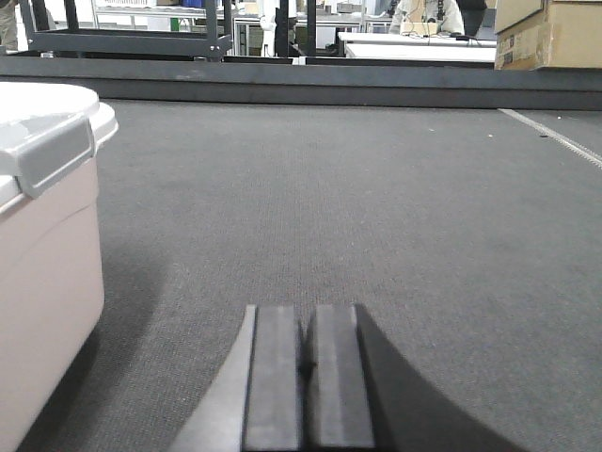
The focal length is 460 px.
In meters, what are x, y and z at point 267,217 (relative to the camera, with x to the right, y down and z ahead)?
(-0.035, 0.007, 0.500)

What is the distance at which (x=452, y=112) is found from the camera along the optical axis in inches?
38.12

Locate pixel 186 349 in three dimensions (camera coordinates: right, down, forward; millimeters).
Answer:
(-75, 92, 309)

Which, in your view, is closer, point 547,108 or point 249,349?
point 249,349

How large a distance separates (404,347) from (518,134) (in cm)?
62.1

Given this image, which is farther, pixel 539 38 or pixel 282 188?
pixel 539 38

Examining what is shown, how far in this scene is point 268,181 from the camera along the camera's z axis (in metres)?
0.59

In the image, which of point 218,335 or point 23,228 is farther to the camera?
point 218,335

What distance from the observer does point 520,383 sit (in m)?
0.28

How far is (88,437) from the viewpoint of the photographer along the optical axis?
246 millimetres

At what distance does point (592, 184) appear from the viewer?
0.59 m

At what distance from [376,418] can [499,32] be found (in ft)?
4.26

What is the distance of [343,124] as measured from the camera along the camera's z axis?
0.87 meters

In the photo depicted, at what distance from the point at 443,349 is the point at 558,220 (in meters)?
0.26

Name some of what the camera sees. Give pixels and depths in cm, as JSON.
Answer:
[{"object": "grey latch", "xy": [52, 155], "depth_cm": 21.8}]

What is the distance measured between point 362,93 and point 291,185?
1.657 feet

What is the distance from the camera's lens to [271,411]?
7.8 centimetres

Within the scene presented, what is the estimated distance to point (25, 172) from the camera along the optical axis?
19.5cm
